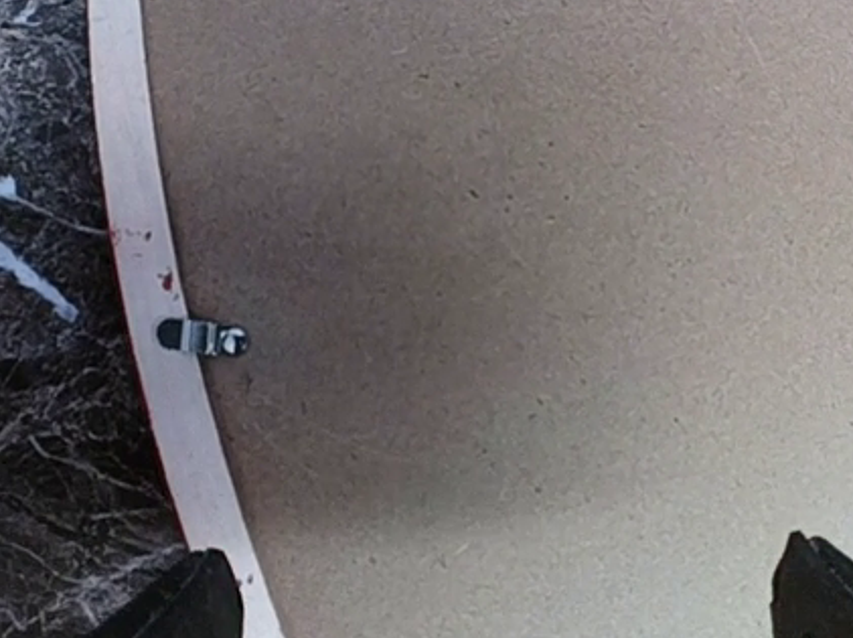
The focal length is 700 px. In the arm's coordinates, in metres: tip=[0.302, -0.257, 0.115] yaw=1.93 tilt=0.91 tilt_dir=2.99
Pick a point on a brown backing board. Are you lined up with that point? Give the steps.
Brown backing board: pixel (602, 219)
Spot straight below the gripper: (334, 538)
Gap right in the picture ~ 0.065 m
Gap up in the picture ~ 0.086 m
Picture right, in the arm's axes = (cos(yaw), sin(yaw)) = (cos(1.93), sin(1.93)) = (-0.352, 0.936)
Picture up, in the arm's axes = (-sin(yaw), cos(yaw)) = (-0.936, -0.352)
Move = gap right * picture right + gap up * picture up = 0.065 * (-0.352, 0.936) + 0.086 * (-0.936, -0.352) = (-0.103, 0.031) m
Goal = tip + move = (0.302, -0.257) + (-0.103, 0.031) = (0.199, -0.226) m
Distance to move = sqrt((-0.103)**2 + 0.031**2) = 0.108 m
Lined up (within 0.02 m)? 0.108 >= 0.02, so no
